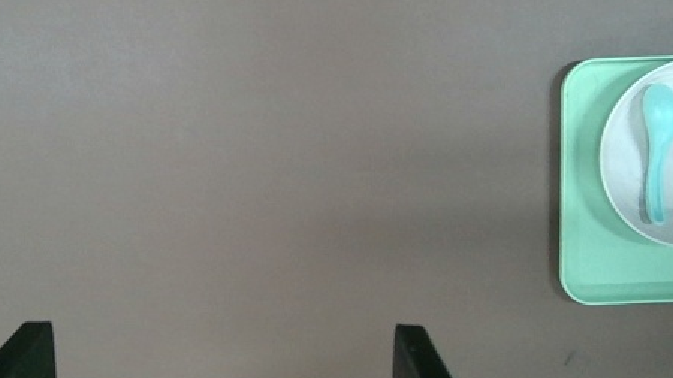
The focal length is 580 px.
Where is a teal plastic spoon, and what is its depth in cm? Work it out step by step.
Position in the image: (660, 100)
Edge pixels: (661, 84), (661, 223)
Span in pixels = 223 - 84 = 139 px
True span ≈ 14.5 cm
Distance from the camera = focal length · true span / span in pixels = 580 · 14.5 / 139 = 60.5 cm
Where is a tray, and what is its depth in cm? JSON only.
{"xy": [609, 265], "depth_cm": 61.7}
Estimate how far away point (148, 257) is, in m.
0.621
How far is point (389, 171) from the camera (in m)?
0.611
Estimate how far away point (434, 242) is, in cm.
61.7
